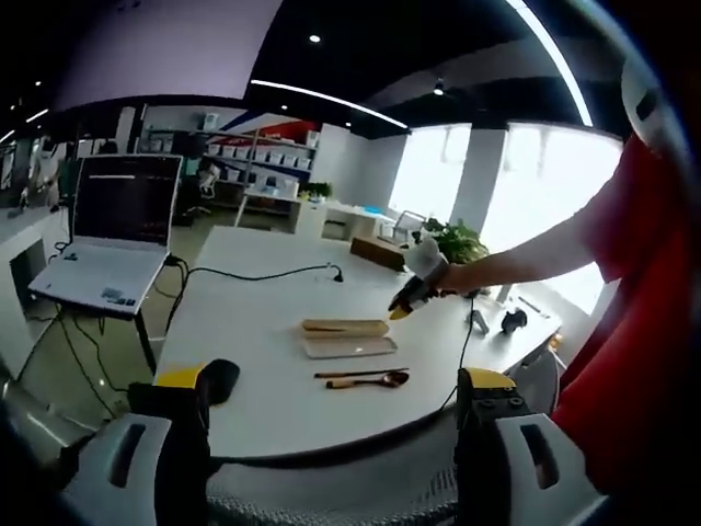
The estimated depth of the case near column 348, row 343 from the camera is 547 mm.
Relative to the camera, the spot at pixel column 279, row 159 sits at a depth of 5027 mm.
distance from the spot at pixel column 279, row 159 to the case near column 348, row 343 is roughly 5461 mm
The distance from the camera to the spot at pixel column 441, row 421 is 367 mm.
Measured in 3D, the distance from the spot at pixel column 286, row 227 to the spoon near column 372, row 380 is 4128 mm.
